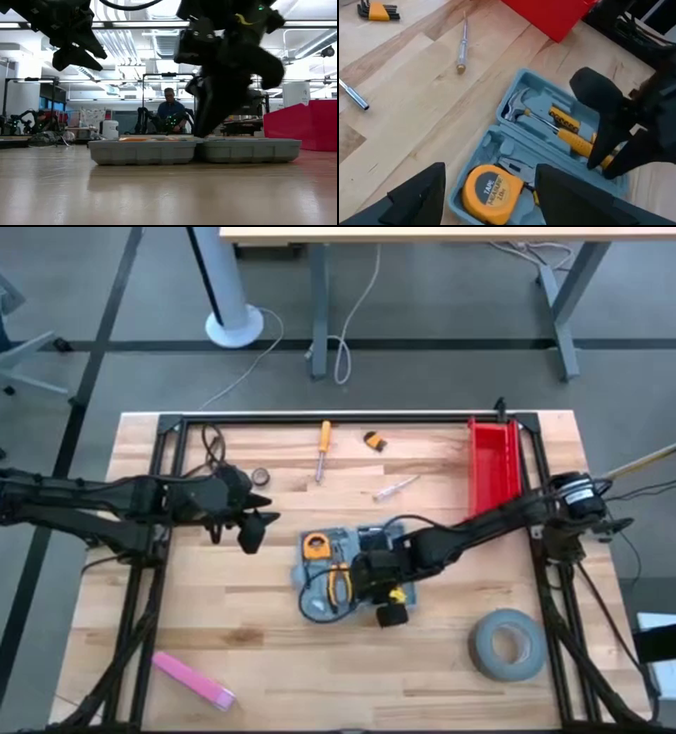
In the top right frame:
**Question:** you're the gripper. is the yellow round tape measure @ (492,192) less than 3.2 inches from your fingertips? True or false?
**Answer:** false

